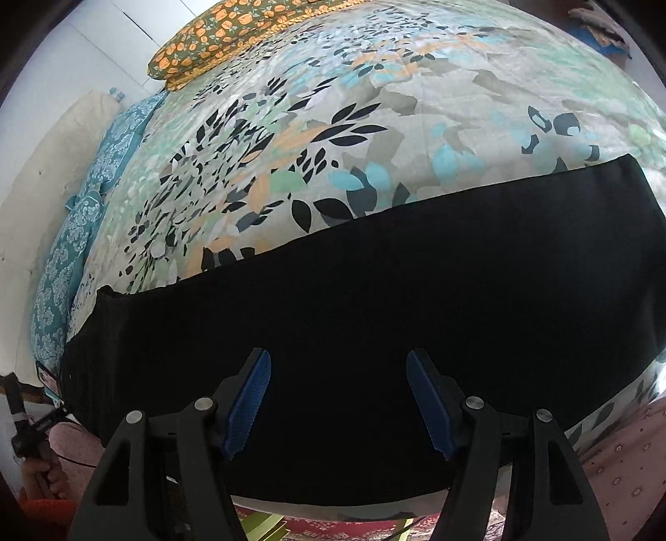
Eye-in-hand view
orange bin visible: false
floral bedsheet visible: true
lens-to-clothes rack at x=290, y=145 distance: clothes rack not found
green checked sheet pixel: green checked sheet not found
